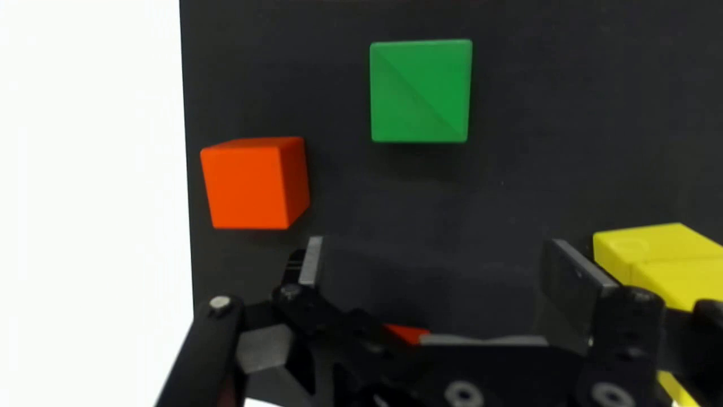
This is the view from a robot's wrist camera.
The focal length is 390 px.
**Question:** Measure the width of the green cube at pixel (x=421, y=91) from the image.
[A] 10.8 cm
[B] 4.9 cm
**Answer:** B

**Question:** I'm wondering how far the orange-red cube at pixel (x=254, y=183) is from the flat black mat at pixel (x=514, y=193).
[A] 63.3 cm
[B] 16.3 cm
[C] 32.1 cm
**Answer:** B

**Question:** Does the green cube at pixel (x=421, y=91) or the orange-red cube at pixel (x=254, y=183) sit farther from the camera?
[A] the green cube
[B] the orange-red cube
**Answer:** B

